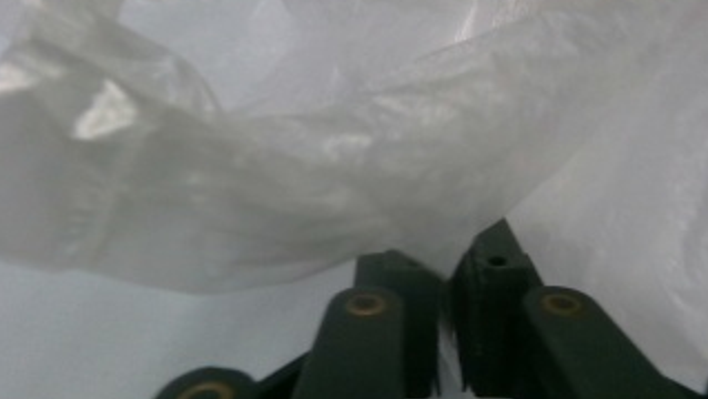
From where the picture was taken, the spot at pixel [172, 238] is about 0.12 m away.
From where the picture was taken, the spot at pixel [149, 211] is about 0.13 m away.
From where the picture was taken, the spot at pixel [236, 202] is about 0.12 m away.
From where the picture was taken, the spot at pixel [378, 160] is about 0.12 m away.
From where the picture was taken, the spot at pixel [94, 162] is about 0.13 m away.
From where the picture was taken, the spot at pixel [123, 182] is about 0.13 m away.
